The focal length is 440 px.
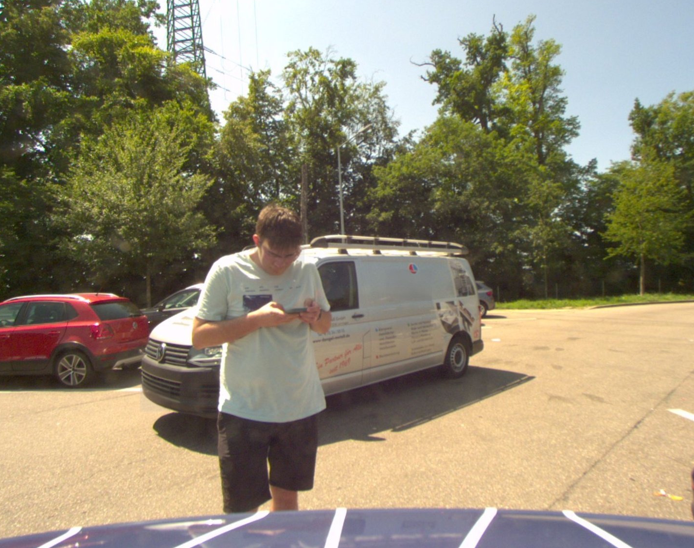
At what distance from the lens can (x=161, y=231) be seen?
15362 millimetres

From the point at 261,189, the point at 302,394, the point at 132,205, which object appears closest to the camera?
the point at 302,394

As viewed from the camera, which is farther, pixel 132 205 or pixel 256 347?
pixel 132 205

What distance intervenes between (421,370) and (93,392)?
17.5 feet

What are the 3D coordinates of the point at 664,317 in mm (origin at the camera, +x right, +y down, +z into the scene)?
(11865, 1650, 16595)

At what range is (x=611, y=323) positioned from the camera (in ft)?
49.4

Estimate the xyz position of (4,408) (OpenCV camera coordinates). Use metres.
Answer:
(-4.95, 1.95, 6.30)

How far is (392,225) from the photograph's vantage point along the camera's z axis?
87.8 feet

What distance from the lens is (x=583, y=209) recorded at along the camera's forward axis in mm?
36845

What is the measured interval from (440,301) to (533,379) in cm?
224

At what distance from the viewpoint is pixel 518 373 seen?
7.63 meters

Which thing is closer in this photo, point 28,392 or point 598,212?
point 28,392

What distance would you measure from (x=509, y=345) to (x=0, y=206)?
23771 millimetres

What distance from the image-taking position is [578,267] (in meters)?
35.2

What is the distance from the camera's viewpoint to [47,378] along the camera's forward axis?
6740 mm

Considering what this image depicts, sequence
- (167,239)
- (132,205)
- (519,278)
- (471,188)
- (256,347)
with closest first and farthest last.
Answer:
1. (256,347)
2. (132,205)
3. (167,239)
4. (471,188)
5. (519,278)

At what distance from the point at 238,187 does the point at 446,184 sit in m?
13.7

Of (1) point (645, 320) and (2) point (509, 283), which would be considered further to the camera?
(2) point (509, 283)

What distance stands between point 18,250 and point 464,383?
73.3ft

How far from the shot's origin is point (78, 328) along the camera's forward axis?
269 inches

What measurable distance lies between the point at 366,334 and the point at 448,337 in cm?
180

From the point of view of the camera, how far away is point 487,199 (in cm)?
2799

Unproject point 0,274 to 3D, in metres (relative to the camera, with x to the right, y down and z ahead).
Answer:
(-15.27, 0.04, 19.40)
